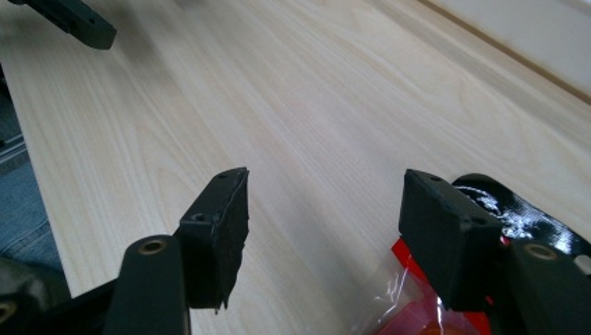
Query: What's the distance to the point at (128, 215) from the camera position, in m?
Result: 0.173 m
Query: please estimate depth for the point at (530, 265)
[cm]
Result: 6.0 cm
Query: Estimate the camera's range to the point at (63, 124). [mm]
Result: 210 mm
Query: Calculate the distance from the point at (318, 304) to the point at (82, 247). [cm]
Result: 13.3 cm
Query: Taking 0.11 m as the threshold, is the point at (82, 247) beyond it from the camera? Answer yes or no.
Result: yes
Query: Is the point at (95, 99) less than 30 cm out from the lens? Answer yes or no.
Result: yes
